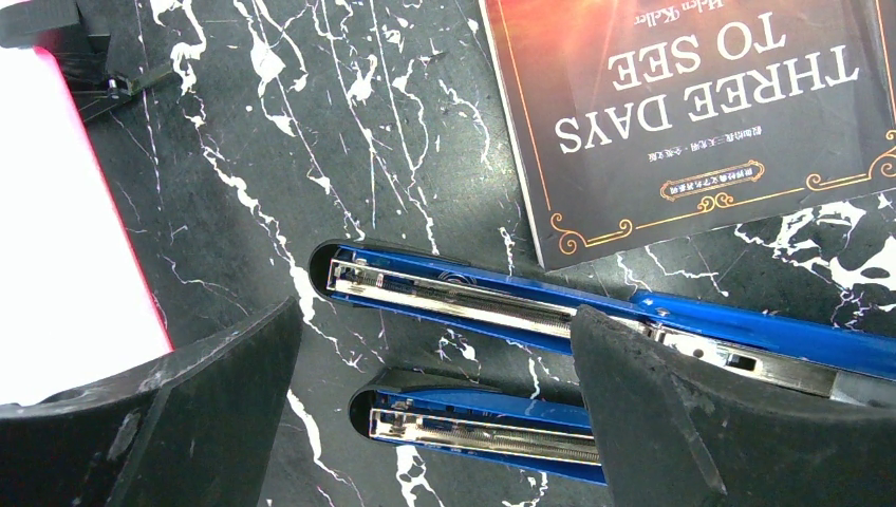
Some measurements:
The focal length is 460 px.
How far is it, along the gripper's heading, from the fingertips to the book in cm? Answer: about 7.4 centimetres
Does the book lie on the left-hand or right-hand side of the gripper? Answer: right
